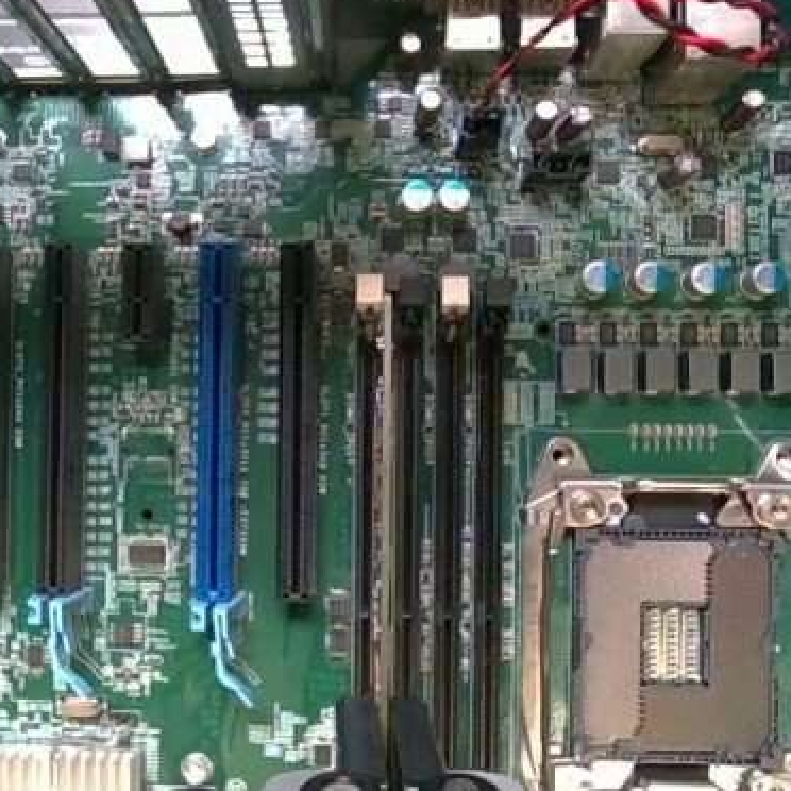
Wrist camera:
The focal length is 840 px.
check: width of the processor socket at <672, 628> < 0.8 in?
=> No
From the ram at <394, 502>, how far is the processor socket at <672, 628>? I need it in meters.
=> They're about 0.077 m apart.
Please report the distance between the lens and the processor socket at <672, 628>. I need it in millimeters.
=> Maybe 211 mm.
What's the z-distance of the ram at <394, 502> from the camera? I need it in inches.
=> Maybe 8.5 in.
